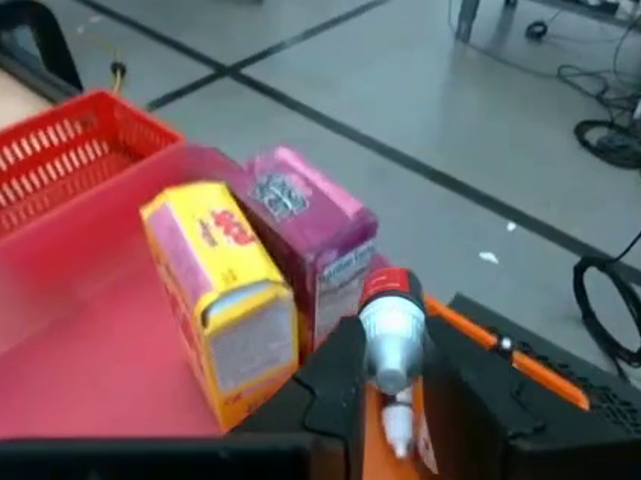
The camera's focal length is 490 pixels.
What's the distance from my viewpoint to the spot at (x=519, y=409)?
Roughly 0.06 meters from the viewpoint.
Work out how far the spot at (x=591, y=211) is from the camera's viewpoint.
Somewhere near 1.66 meters.
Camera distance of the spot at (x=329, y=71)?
2.28 meters, roughly.
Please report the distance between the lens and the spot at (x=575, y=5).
2.24 meters from the camera.
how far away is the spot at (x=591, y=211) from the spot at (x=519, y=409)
My estimate is 1.84 meters.
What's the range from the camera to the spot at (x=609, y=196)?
1.71 meters from the camera.
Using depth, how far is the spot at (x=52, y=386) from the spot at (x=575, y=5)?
Looks like 2.64 meters.
